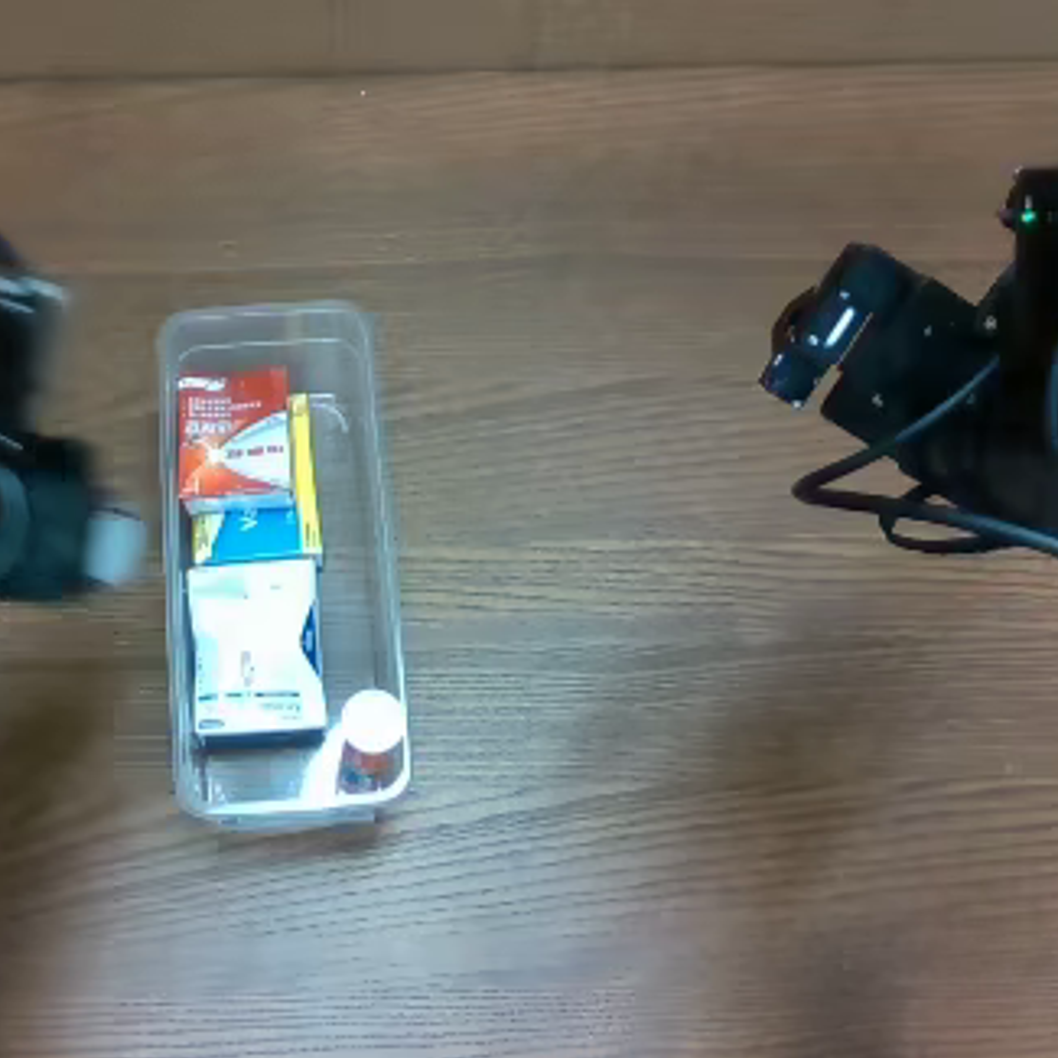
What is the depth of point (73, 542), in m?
0.588
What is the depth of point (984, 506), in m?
0.609
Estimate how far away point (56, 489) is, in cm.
59.0
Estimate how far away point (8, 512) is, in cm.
56.8
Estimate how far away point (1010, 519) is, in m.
0.611
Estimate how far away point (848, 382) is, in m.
0.590
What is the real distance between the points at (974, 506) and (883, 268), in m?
0.104
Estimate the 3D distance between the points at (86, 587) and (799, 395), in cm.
30.3
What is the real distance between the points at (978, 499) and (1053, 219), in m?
0.153
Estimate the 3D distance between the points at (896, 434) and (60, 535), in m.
0.337
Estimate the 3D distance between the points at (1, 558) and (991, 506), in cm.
40.1
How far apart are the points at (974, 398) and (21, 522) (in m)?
0.362
